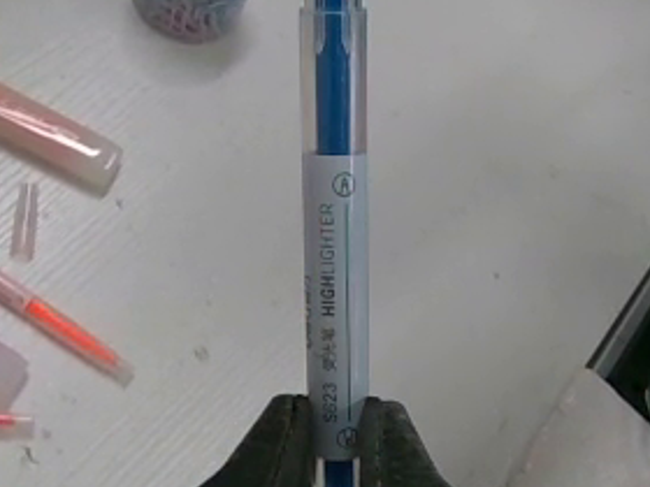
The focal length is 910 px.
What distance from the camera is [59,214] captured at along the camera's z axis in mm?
432

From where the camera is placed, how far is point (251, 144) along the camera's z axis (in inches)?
19.20

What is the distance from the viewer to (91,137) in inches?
17.40

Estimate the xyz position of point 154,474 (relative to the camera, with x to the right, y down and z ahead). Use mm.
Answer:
(-75, 102, 399)

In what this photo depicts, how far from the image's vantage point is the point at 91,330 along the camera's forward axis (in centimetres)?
41.5

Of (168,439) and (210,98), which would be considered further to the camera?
(210,98)

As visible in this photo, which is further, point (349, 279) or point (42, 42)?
point (42, 42)

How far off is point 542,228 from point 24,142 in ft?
0.958

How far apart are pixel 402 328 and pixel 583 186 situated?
17.3 cm

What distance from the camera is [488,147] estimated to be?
1.808ft

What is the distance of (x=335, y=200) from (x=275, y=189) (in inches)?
13.83

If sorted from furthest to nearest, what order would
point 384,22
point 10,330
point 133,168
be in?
point 384,22
point 133,168
point 10,330

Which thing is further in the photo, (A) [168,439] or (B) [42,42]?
(B) [42,42]

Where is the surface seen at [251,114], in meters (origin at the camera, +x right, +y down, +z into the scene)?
(-0.038, -0.068, 0.495)

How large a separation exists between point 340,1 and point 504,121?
45.1 cm

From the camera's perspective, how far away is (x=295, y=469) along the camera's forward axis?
10.9cm

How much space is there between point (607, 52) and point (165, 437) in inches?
16.15

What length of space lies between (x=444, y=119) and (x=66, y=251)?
238 mm

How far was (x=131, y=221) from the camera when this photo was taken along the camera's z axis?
44.4 centimetres

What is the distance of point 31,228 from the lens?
424mm

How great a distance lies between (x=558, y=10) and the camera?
0.626m

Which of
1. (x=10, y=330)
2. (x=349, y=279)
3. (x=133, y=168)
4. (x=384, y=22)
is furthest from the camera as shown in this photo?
(x=384, y=22)

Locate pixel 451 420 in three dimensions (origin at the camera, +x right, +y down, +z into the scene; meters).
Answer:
(0.066, 0.093, 0.466)
